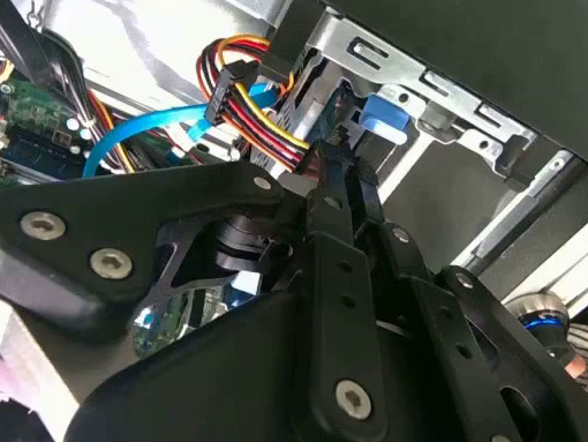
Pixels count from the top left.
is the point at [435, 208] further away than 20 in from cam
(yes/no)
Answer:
No
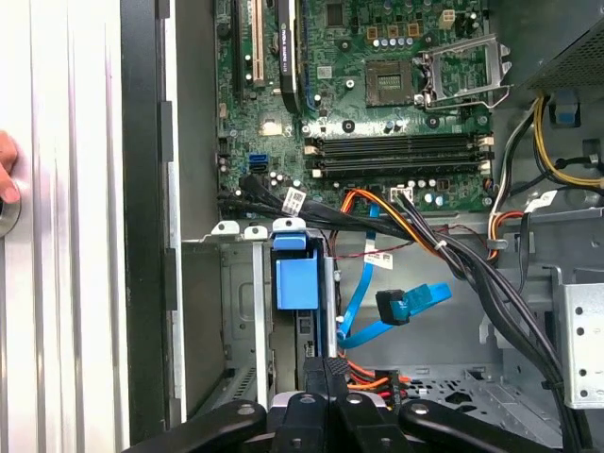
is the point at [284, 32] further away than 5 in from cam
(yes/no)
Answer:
Yes
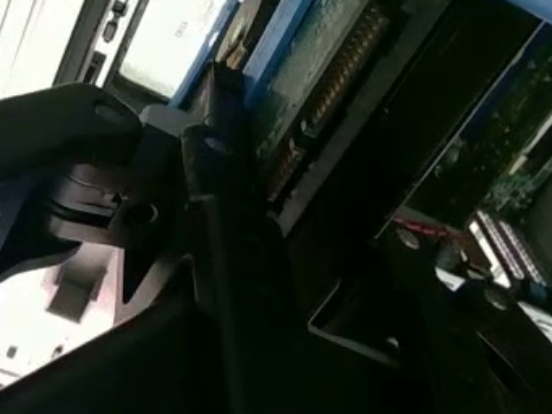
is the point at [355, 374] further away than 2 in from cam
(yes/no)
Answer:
Yes
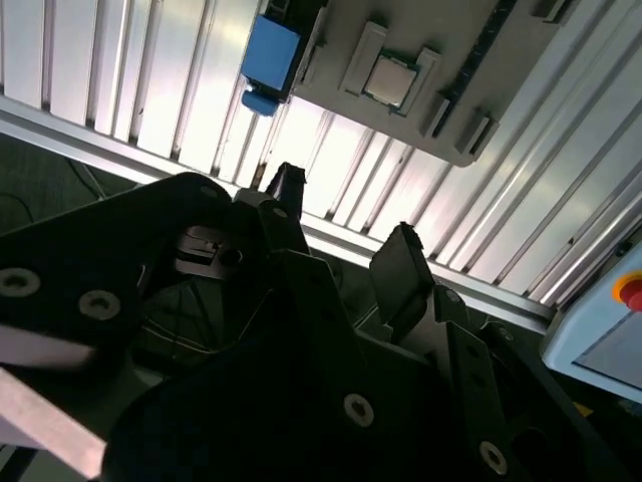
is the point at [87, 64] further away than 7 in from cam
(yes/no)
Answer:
Yes
